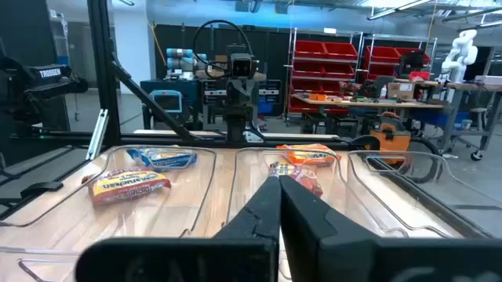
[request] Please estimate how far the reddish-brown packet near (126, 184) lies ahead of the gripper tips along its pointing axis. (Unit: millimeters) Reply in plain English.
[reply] The forward distance from the fingertips along the gripper's axis to the reddish-brown packet near (126, 184) is 295 mm.
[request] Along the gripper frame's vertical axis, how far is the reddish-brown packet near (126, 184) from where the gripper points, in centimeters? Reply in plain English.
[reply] The up/down offset of the reddish-brown packet near (126, 184) from the tool axis, in gripper coordinates, is 17.1 cm down.
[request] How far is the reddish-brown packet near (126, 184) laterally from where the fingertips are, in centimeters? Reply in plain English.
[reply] For the fingers to line up with the reddish-brown packet near (126, 184), the hand should shift 23.3 cm to the left.
